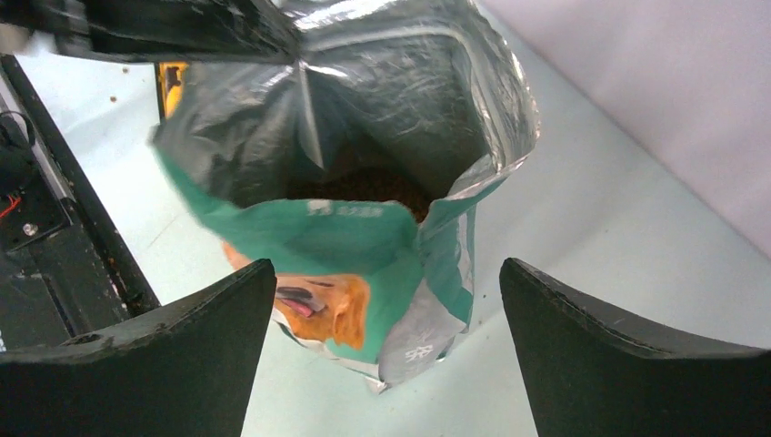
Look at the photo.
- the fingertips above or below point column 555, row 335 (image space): above
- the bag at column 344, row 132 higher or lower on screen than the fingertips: higher
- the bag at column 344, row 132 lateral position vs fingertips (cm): 2.7 to the left
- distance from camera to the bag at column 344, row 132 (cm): 23.9
